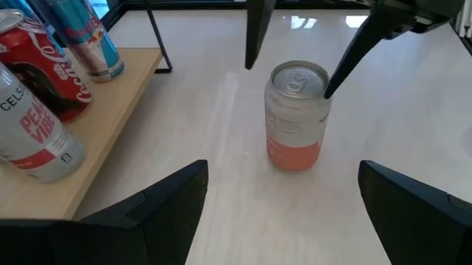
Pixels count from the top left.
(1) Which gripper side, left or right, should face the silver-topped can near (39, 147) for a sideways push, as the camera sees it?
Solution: left
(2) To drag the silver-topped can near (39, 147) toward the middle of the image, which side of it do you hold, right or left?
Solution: right
